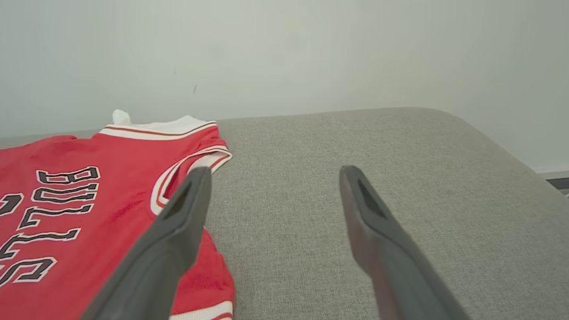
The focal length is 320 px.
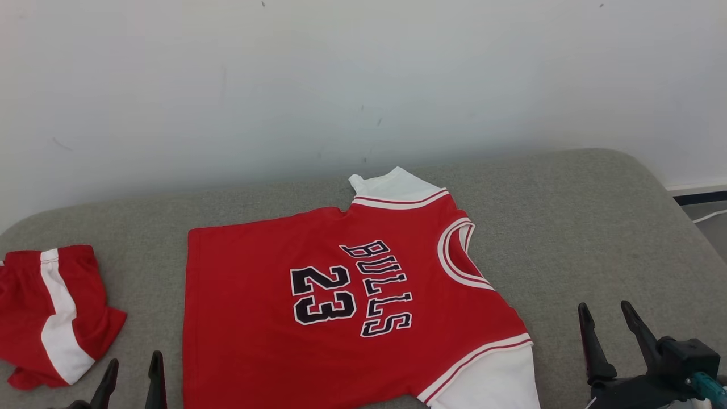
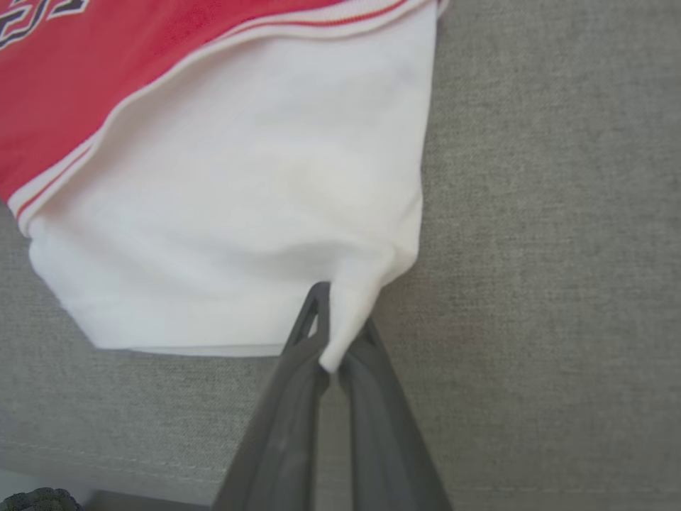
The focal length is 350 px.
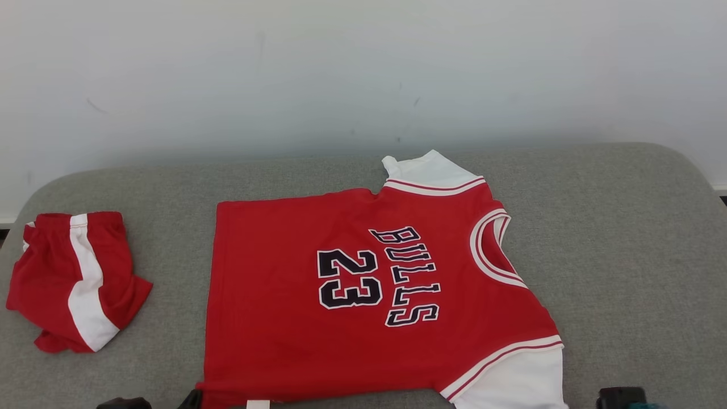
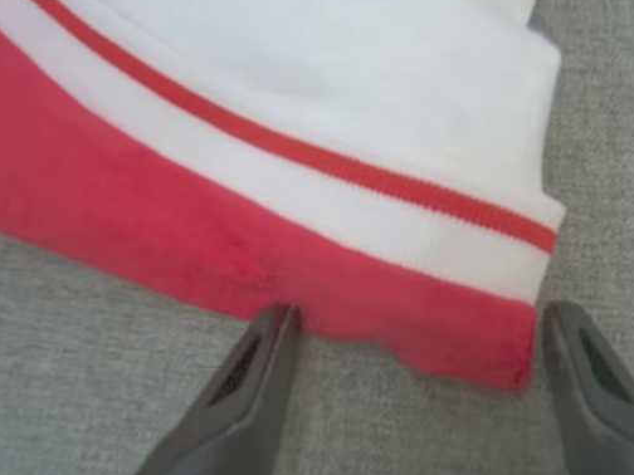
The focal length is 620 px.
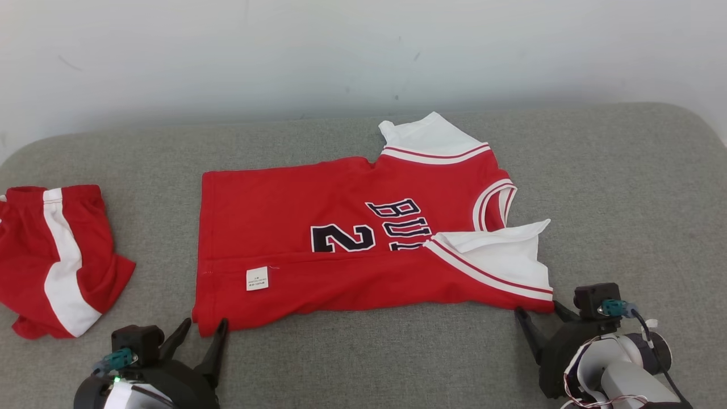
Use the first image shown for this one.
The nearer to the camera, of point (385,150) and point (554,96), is point (385,150).
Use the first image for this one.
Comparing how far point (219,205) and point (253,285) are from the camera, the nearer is point (253,285).
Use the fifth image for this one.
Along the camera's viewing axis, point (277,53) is 0.110 metres out.
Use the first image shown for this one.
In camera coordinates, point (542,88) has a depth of 0.662 metres.
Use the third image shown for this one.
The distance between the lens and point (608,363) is 0.091 metres.
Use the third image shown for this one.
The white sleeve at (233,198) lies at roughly 0.108 metres from the camera.
